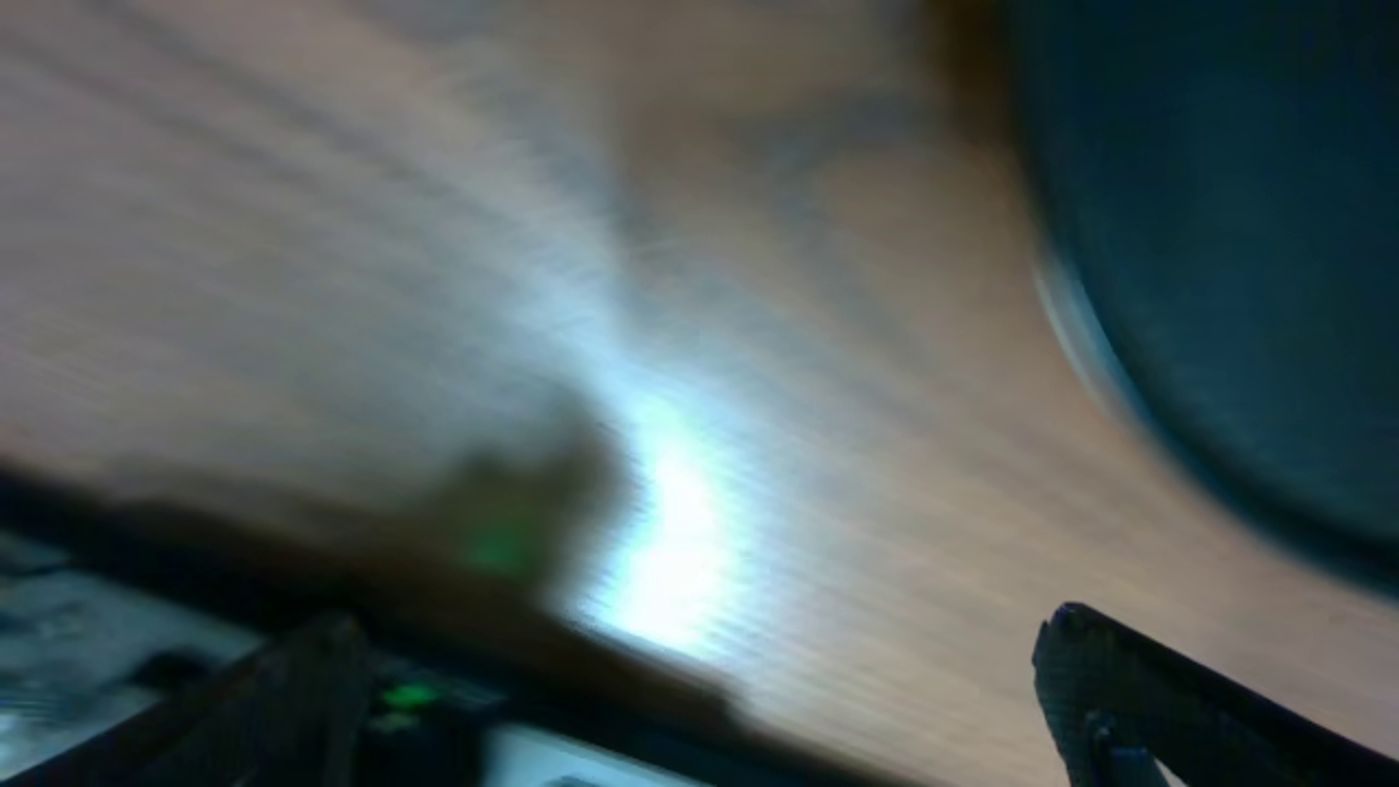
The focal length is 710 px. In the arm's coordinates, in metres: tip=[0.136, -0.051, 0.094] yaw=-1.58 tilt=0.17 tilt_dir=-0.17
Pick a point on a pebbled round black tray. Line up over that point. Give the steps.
Pebbled round black tray: pixel (1212, 108)
Where the gripper would land: (691, 405)
Offset right in the image: about 0.127 m
Offset up in the image: about 0.079 m
Image right, in the arm's axes = (cos(yaw), sin(yaw)) = (cos(-1.58), sin(-1.58)) = (-0.009, -1.000)
Image up, in the arm's axes = (-sin(yaw), cos(yaw)) = (1.000, -0.009)
Move = offset right * image right + offset up * image up = 0.127 * (-0.009, -1.000) + 0.079 * (1.000, -0.009) = (0.078, -0.128) m
Goal = tip + move = (0.136, -0.051) + (0.078, -0.128) = (0.214, -0.179) m
Length of the move = sqrt(0.078^2 + (-0.128)^2) = 0.150 m
Lined up before the move (within 0.02 m)? 0.150 >= 0.02, so no
